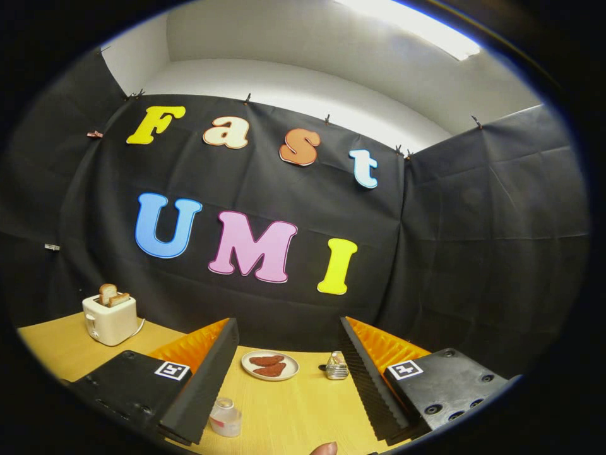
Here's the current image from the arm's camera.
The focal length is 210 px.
**The spot at 360,269 and the spot at 416,162: which one is nearer to the camera?**
the spot at 360,269

**What's the depth to the spot at 267,84?**
about 1141 mm

**Tell me the distance from the viewpoint to the spot at 153,136.**
about 800 mm

**Could you estimate how far the spot at 166,105 is from the camera?**
about 836 mm

**distance from camera to the spot at 355,197?**
about 1015 mm

**Work out how far the spot at 328,136 is from the camera's viewpoint.**
about 1060 mm

